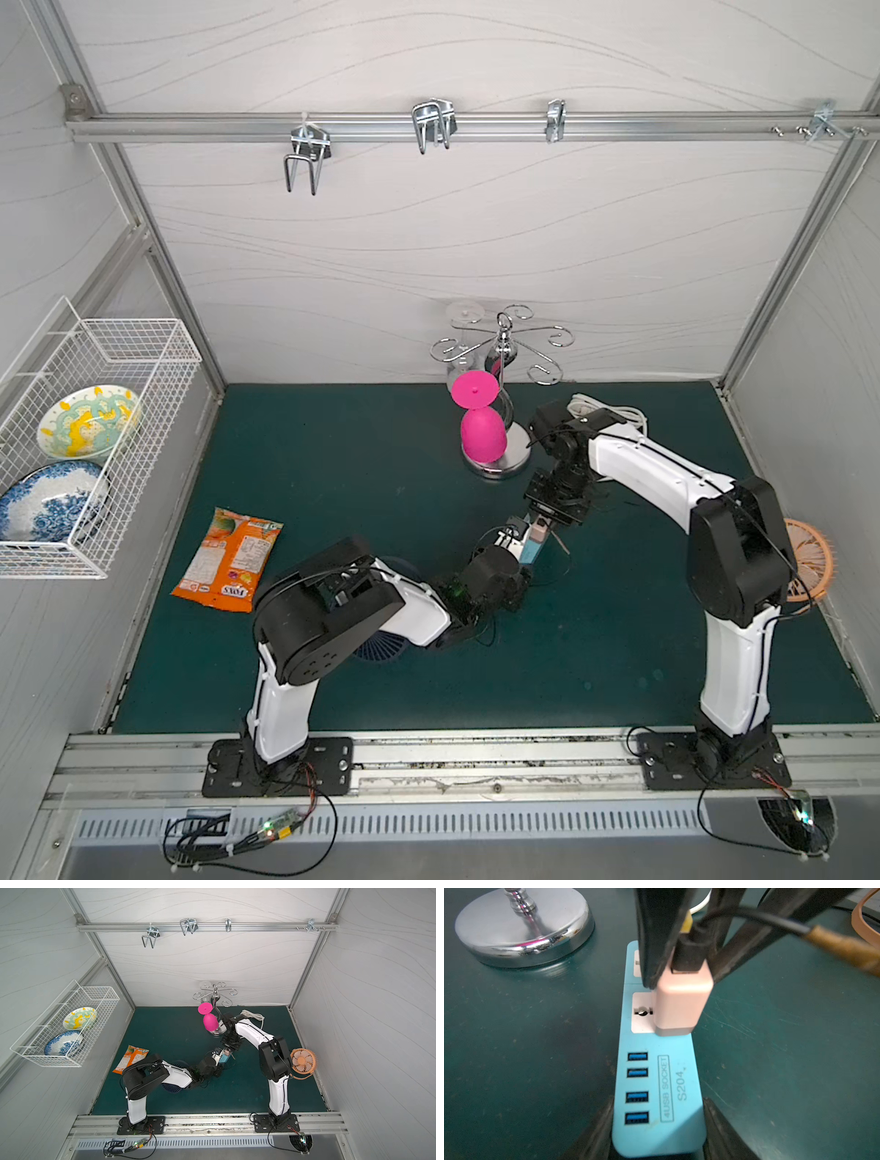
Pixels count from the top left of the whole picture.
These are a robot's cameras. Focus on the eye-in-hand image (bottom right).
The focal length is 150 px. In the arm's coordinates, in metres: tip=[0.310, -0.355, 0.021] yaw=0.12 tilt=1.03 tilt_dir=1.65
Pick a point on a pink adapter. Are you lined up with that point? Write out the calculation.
Pink adapter: at (680, 1005)
Spot straight below the gripper: (660, 1107)
Offset right in the picture: about 0.007 m
Offset up in the picture: about 0.039 m
Picture right, in the arm's axes = (cos(yaw), sin(yaw)) = (cos(0.12), sin(0.12)) = (0.993, 0.120)
Picture up, in the arm's axes = (-sin(yaw), cos(yaw)) = (-0.120, 0.993)
Move = offset right * picture right + offset up * picture up = 0.007 * (0.993, 0.120) + 0.039 * (-0.120, 0.993) = (0.002, 0.040) m
Target = tip + move = (0.310, -0.355) + (0.002, 0.040) = (0.312, -0.315) m
Length of the move = sqrt(0.002^2 + 0.040^2) = 0.040 m
Lined up (within 0.02 m)? 0.040 >= 0.02, so no
